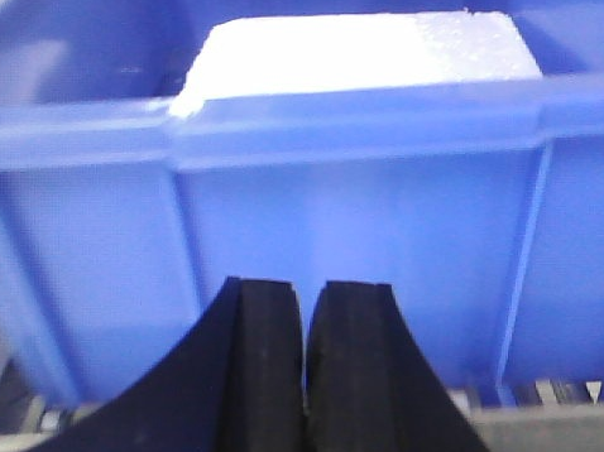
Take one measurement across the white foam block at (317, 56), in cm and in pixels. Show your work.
Actual size ≈ 24.8 cm
Endpoints: (187, 72), (519, 33)
Apparent size = sqrt((519 - 187)^2 + (72 - 33)^2) = 334 px
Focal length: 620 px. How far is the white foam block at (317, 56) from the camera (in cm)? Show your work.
Distance from the camera = focal length * actual size / apparent size = 620 * 24.8 / 334 = 46.0 cm
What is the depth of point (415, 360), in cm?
9.5
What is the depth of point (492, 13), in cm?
50.6
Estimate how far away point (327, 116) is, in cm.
20.4
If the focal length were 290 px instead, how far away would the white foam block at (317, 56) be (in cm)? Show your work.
Distance from the camera = focal length * actual size / apparent size = 290 * 24.8 / 334 = 21.5 cm
